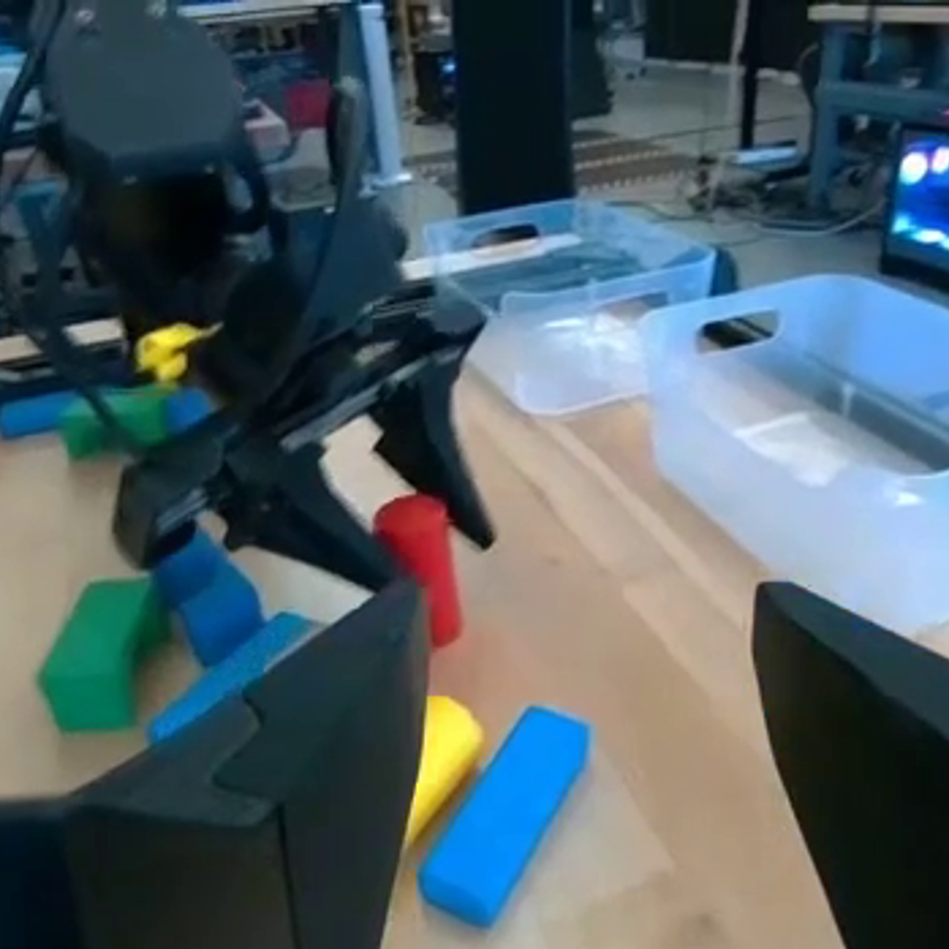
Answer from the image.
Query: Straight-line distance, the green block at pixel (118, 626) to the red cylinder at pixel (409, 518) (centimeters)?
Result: About 12.7cm apart.
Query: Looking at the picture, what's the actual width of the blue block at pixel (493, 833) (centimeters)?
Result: 2.6cm
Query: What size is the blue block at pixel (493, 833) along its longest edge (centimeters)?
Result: It's 7.7cm long.
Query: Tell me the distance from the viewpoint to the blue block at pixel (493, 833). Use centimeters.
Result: That's 27.3cm.
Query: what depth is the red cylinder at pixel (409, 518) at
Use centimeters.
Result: The red cylinder at pixel (409, 518) sits about 34.4cm away.
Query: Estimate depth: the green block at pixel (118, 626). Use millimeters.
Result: 354mm or so.
